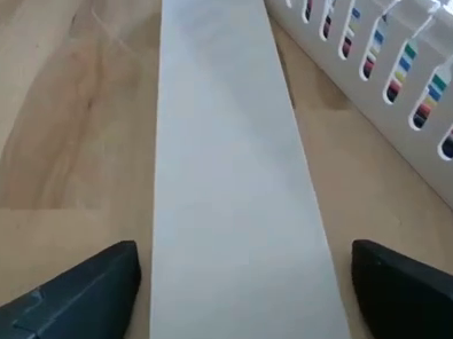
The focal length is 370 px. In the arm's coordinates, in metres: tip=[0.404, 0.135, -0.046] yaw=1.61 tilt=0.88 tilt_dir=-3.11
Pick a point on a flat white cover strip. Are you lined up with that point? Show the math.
Flat white cover strip: pixel (235, 186)
Where the gripper would land if it went straight down: (247, 260)
Offset right in the image ≈ -0.003 m
Offset up in the image ≈ 0.020 m
Image right, in the arm's axes = (cos(yaw), sin(yaw)) = (cos(1.61), sin(1.61)) = (-0.039, 0.999)
Image up, in the arm's axes = (-sin(yaw), cos(yaw)) = (-0.999, -0.039)
Move = offset right × image right + offset up × image up = -0.003 × (-0.039, 0.999) + 0.020 × (-0.999, -0.039) = (-0.020, -0.004) m
New position = tip + move = (0.404, 0.135) + (-0.020, -0.004) = (0.384, 0.131) m
Length of the move = √((-0.020)² + (-0.004)²) = 0.02040 m
Lined up (within 0.02 m)? 0.02040 ≥ 0.02, so no
